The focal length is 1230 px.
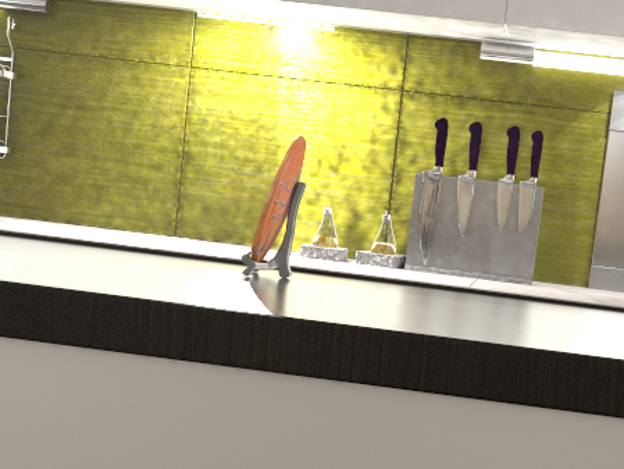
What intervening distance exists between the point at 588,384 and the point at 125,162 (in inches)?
83.9

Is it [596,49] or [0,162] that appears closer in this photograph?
[596,49]

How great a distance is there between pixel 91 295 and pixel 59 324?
0.14 ft

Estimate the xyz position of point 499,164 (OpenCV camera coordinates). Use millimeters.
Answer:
(448, -166, 2936)

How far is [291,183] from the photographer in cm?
164

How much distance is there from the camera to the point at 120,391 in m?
1.22

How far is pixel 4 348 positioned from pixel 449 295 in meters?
0.67

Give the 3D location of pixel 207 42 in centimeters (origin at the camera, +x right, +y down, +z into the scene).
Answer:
(-25, -46, 306)

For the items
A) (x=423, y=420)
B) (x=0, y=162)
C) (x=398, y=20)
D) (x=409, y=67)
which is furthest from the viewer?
(x=0, y=162)

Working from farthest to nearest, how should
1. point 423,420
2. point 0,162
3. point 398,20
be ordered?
1. point 0,162
2. point 398,20
3. point 423,420

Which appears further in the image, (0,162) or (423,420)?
(0,162)

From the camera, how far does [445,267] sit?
282 centimetres

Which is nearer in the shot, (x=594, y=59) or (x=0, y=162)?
(x=594, y=59)

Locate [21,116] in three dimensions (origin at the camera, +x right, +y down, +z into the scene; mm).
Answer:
(-711, -287, 3154)

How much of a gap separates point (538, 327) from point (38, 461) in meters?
0.56

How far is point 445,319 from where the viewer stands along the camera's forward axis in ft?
4.49

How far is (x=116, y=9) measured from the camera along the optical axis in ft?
10.2

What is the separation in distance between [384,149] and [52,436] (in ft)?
6.08

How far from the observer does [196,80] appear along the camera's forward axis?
3.07 metres

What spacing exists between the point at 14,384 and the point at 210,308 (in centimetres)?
21

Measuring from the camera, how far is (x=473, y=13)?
2.61 metres

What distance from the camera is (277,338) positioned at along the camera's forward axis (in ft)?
3.87

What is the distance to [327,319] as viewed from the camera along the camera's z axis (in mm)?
1245
